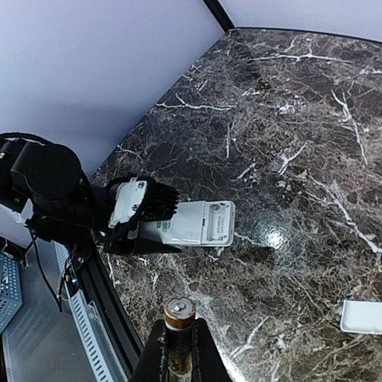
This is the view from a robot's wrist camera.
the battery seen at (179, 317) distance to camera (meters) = 0.082
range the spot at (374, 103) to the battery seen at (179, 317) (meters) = 0.451
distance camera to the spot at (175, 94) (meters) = 0.712
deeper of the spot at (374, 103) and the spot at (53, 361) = spot at (53, 361)
